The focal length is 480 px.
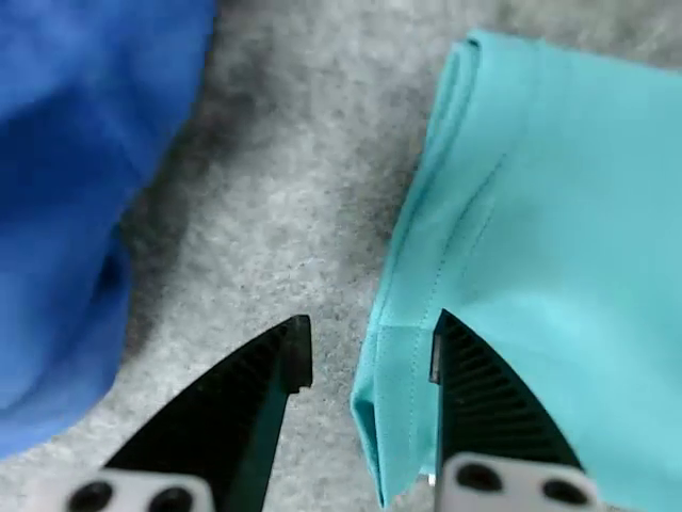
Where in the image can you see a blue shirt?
(76, 161)

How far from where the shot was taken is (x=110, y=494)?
7.2 centimetres

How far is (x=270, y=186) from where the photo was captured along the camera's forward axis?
122 millimetres

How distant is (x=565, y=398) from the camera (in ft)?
0.501

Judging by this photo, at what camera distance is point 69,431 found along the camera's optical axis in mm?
179

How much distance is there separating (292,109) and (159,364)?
0.096m

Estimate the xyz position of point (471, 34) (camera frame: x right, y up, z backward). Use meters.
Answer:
(0.030, 0.045, -0.101)

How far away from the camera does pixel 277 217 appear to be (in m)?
0.127

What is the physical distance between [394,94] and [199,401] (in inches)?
3.07

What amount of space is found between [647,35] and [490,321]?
78 millimetres

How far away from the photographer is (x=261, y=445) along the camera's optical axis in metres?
0.094

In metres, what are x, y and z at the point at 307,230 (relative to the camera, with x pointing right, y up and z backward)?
(-0.005, 0.006, -0.129)

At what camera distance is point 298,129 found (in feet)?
0.374

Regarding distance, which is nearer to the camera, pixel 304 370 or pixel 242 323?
pixel 304 370

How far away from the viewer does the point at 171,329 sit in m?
0.149

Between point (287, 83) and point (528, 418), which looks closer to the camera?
point (528, 418)

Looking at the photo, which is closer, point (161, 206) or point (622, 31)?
point (622, 31)

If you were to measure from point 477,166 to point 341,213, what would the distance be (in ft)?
0.117
